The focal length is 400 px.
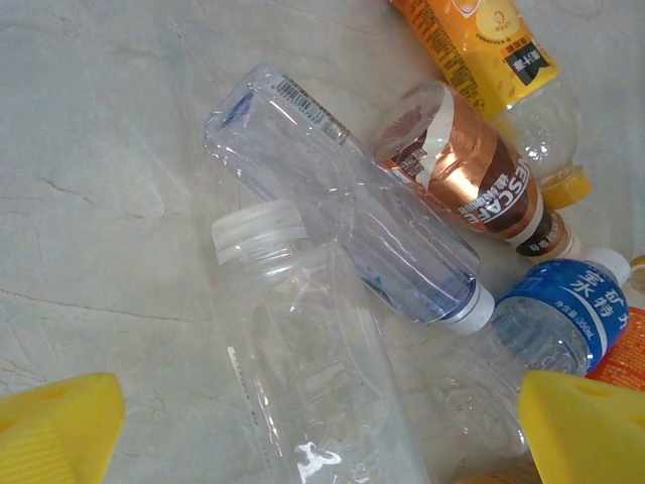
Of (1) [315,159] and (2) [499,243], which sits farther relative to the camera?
(2) [499,243]

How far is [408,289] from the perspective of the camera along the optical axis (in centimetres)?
21.0

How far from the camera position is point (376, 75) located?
268mm

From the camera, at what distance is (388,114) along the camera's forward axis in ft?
0.825

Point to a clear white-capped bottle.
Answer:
(303, 364)

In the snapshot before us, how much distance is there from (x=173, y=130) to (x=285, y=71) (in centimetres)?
7.9

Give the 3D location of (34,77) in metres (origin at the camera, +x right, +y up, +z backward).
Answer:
(-0.139, 0.082, -0.193)

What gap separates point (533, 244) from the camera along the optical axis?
0.259m

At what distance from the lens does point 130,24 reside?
0.698 feet

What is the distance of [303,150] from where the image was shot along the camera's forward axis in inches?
7.20

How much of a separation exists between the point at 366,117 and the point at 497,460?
0.797 ft

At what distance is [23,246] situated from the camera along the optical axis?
0.595 feet

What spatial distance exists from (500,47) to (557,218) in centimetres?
11.5

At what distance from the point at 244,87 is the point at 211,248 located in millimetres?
84

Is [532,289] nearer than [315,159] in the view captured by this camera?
No

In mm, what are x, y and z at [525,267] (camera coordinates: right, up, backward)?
(155, -18, -292)

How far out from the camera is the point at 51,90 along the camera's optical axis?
19.4 centimetres

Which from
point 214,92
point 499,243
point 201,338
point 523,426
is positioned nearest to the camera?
point 523,426
